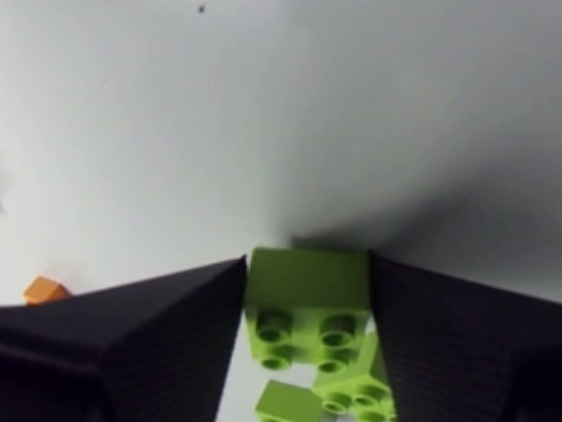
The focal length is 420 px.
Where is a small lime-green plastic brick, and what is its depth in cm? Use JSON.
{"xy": [307, 286], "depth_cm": 9.5}
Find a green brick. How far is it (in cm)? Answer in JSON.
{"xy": [351, 391], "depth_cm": 12.2}
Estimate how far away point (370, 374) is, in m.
0.12
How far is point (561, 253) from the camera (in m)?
0.09
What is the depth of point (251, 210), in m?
0.12
